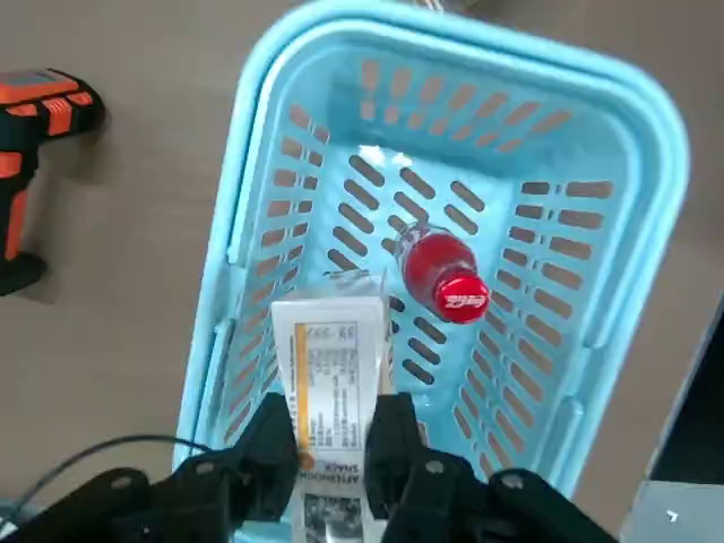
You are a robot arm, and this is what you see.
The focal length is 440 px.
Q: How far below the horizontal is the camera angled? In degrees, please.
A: 79
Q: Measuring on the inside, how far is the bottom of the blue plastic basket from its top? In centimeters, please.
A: 18
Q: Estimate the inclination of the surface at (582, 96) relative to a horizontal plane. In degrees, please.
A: 78
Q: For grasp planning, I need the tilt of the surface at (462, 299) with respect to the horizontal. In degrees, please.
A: 2
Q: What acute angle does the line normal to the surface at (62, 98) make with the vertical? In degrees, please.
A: 70
